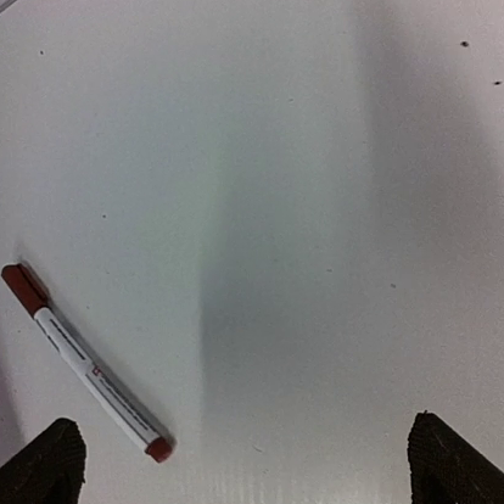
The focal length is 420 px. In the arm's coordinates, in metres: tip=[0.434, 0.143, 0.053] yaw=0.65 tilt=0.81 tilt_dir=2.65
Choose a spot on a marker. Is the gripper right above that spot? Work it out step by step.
Marker: at (132, 419)
Going straight down, the gripper lands at: (313, 406)
Gap right in the picture ≈ -0.082 m
Gap up in the picture ≈ -0.012 m
Picture right, in the arm's axes = (cos(yaw), sin(yaw)) = (cos(0.65), sin(0.65)) = (0.796, 0.605)
Picture up, in the arm's axes = (-sin(yaw), cos(yaw)) = (-0.605, 0.796)
Move = gap right × picture right + gap up × picture up = -0.082 × (0.796, 0.605) + (-0.012) × (-0.605, 0.796) = (-0.058, -0.059) m
Target = tip + move = (0.434, 0.143) + (-0.058, -0.059) = (0.376, 0.084) m
Distance to move = √((-0.058)² + (-0.059)²) = 0.083 m
Lined up (within 0.02 m)? 0.083 ≥ 0.02, so no
